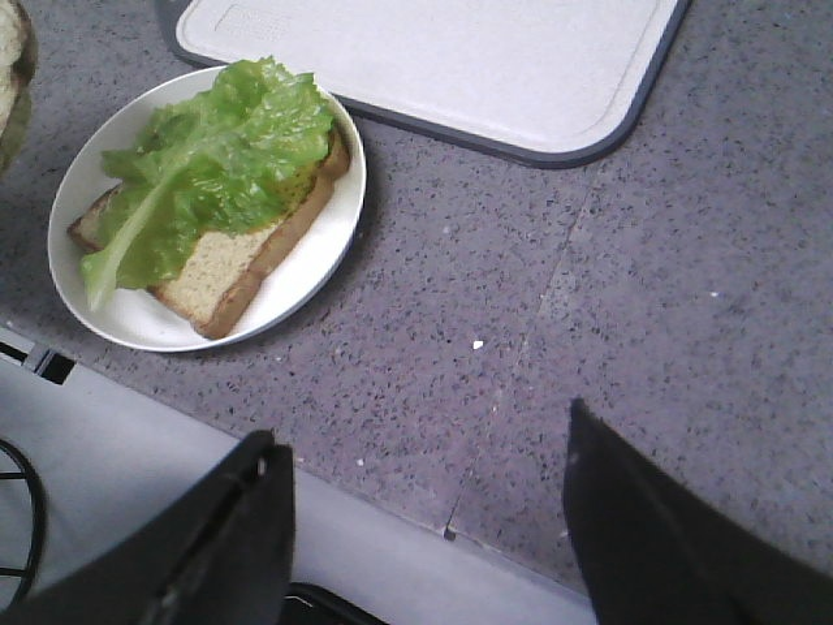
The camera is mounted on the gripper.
<question>Side offset from my fingertips to the white plate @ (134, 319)?
A: left 6.1 inches
B: right 6.1 inches</question>
<answer>A</answer>
<question>Is the lettuce @ (221, 159) less than 13 inches from the gripper's fingertips?
A: Yes
B: No</question>
<answer>A</answer>
<question>The white cutting board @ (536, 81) sideways from the fingers: how far?
A: right 2.6 inches
B: left 2.6 inches</question>
<answer>A</answer>
<question>would 5 inches of forward travel leave the gripper short of the white plate
A: Yes
B: No</question>
<answer>A</answer>
<question>how far is the bread @ (227, 267) off the gripper centerline, left or right?
A: right 4.0 inches
B: left 4.0 inches</question>
<answer>B</answer>
<question>In the approach direction, what's the distance between the fingertips and the white cutting board?
A: 11.4 inches
B: 20.7 inches</question>
<answer>A</answer>
<question>Guess how far the bread @ (227, 267) is from the lens.
A: 13.1 inches
B: 8.6 inches</question>
<answer>A</answer>
<question>How much up or down, in gripper terms, separates the jaws' aim from the white cutting board?
A: up 2.3 inches
B: down 2.3 inches</question>
<answer>A</answer>
